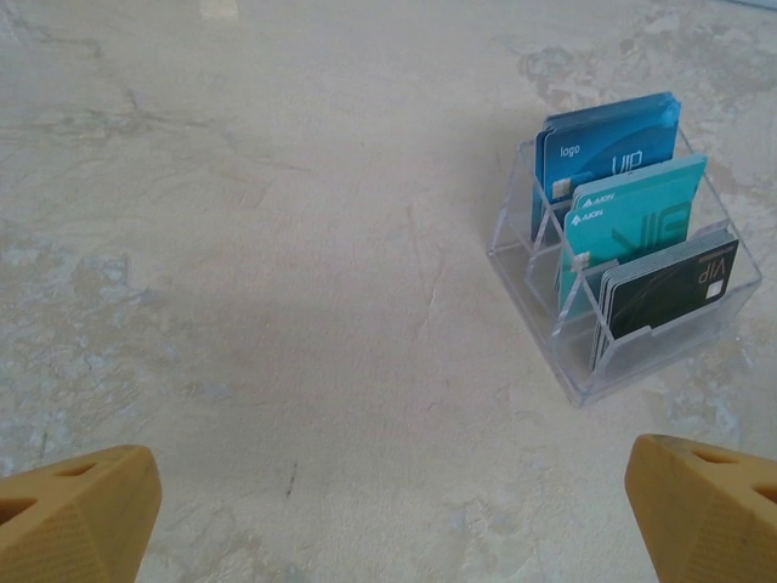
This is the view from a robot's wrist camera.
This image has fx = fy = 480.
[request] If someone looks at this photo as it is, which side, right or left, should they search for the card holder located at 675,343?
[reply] Right.
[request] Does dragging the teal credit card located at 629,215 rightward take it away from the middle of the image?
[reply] Yes.
